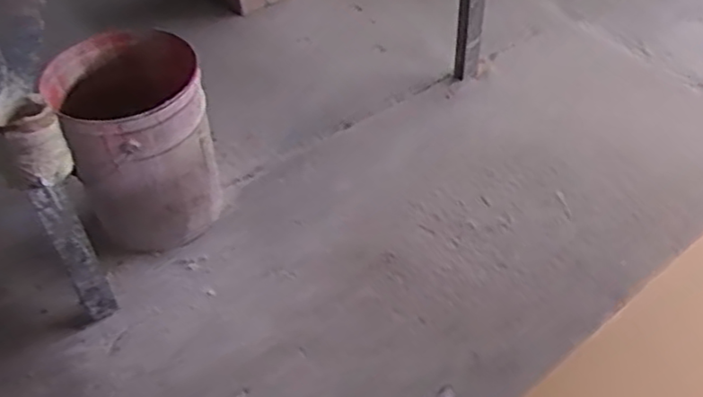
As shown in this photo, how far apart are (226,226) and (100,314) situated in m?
0.312

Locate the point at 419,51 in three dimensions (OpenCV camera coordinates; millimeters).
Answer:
(179, -384, 1773)

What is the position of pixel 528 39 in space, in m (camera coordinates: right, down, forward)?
(0.480, -0.432, 1.837)

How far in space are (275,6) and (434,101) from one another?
0.666 meters

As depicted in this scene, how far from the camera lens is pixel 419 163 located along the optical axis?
1550 mm

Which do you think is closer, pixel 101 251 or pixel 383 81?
pixel 101 251

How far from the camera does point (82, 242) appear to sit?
1209 mm

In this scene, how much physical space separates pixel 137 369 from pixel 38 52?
0.576 m

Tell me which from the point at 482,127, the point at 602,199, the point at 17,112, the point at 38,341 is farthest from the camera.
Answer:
the point at 482,127

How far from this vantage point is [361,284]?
1330mm

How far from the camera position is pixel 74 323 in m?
1.295

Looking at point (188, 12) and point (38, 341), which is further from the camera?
point (188, 12)

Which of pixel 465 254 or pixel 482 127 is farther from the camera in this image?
pixel 482 127

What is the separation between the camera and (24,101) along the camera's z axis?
103.1cm

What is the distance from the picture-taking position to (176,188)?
1.306 metres

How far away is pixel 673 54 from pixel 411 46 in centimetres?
68.5

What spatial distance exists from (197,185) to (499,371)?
674 millimetres

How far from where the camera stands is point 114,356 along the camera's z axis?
125.0 centimetres

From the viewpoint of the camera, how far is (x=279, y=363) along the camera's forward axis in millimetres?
1239

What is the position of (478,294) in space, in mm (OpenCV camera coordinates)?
(250, 189, 1336)

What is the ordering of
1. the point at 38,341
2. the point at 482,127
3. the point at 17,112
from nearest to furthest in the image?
the point at 17,112 < the point at 38,341 < the point at 482,127

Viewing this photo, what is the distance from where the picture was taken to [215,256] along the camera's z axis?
1.384 meters

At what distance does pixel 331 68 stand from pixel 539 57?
0.548 m
